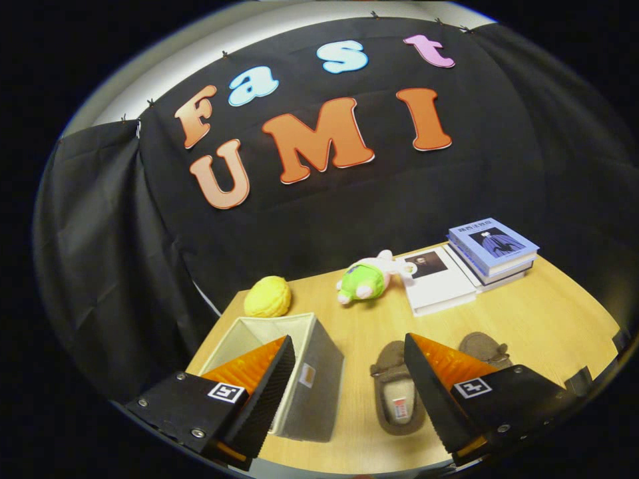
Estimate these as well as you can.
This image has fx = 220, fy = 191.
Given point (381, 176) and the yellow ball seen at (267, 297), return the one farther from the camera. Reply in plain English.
I'd go with point (381, 176).

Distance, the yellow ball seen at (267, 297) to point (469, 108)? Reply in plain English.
approx 1060 mm

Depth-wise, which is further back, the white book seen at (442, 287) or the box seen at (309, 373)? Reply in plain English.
Farther: the white book

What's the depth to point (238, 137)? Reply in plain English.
About 766 mm.

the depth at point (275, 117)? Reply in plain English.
I'd estimate 709 mm.

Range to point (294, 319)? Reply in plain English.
It's roughly 352 mm from the lens.

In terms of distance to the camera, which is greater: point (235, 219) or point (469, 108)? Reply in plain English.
Point (235, 219), by depth.

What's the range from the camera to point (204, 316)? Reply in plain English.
Approximately 1047 mm.

